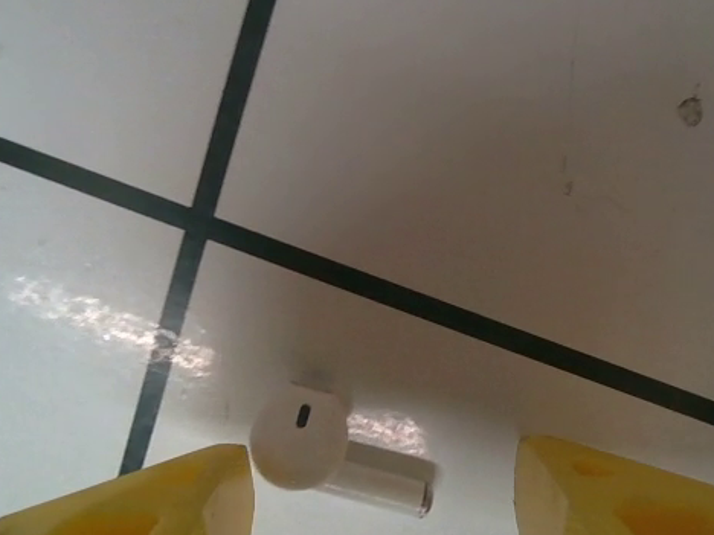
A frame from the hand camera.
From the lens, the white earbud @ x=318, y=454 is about 95mm away.
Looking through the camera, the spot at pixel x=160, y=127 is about 92mm away.
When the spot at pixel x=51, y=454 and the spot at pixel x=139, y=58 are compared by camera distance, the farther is the spot at pixel x=51, y=454.
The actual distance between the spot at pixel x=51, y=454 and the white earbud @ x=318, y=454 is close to 54mm.
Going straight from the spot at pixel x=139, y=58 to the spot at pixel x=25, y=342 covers 54mm.
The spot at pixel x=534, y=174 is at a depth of 88mm.
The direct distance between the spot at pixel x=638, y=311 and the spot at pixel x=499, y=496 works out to 40mm.
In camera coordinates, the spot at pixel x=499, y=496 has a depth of 105mm.
